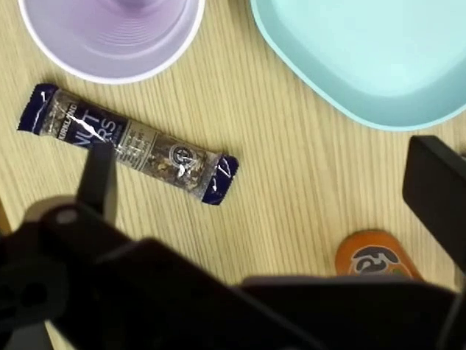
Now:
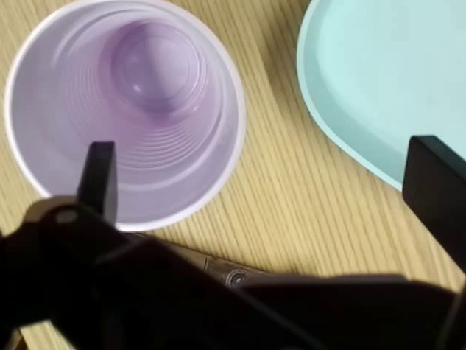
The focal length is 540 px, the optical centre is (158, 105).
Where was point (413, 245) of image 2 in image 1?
[320, 139]
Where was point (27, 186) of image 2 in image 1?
[11, 58]
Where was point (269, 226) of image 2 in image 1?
[210, 113]
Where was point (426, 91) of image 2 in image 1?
[350, 16]
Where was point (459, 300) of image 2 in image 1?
on the gripper
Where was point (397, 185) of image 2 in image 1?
[314, 87]
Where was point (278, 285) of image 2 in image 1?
on the gripper
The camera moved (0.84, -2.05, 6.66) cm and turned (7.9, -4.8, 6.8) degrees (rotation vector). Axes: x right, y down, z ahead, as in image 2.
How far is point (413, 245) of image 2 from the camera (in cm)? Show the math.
Same point in image 1: (320, 139)
Lens distortion: small
With the camera's turn undone = (320, 139) rotated by (-7.9, 4.8, -6.8) degrees = (381, 194)
Disparity in y = 194 - 245 = -51 px
Pixels from centre = 194 - 105 = 89 px
Depth = (focal length * move down - pixels from centre * move ahead) / disparity = (540 * (-2.05) - 89 * 6.66) / (-51) = (-1107 - 592.74) / (-51) = -1699.74 / (-51) = 33.3 cm
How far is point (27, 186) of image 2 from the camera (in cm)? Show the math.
Same point in image 1: (11, 58)
Lens distortion: small
With the camera's turn undone = (11, 58) rotated by (-7.9, 4.8, -6.8) degrees = (59, 147)
Disparity in y = 147 - 186 = -39 px
Pixels from centre = 147 - 105 = 42 px
Depth = (focal length * move down - pixels from centre * move ahead) / disparity = (540 * (-2.05) - 42 * 6.66) / (-39) = (-1107 - 279.72) / (-39) = -1386.72 / (-39) = 35.6 cm
